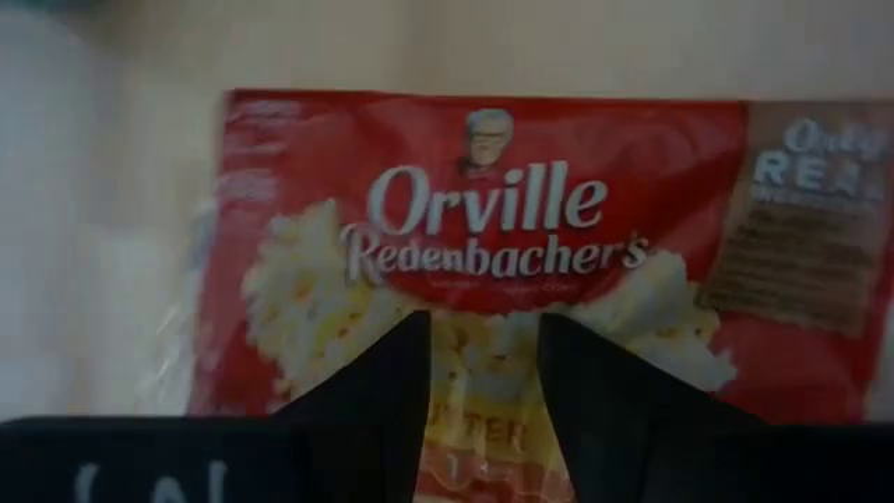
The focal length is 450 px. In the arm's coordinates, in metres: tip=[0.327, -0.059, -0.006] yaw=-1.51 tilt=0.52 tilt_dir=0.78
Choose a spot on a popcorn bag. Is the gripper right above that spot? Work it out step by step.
Popcorn bag: at (482, 252)
Spot straight below the gripper: (492, 334)
Error right in the image: about -0.001 m
Error up in the image: about 0.019 m
Image right, in the arm's axes = (cos(yaw), sin(yaw)) = (cos(-1.51), sin(-1.51)) = (0.061, -0.998)
Image up, in the arm's axes = (-sin(yaw), cos(yaw)) = (0.998, 0.061)
Move = error right * image right + error up * image up = -0.001 * (0.061, -0.998) + 0.019 * (0.998, 0.061) = (0.019, 0.002) m
Goal = tip + move = (0.327, -0.059) + (0.019, 0.002) = (0.346, -0.057) m
Distance to move = sqrt(0.019^2 + 0.002^2) = 0.019 m
Lined up (within 0.02 m)? 0.019 < 0.02, so yes
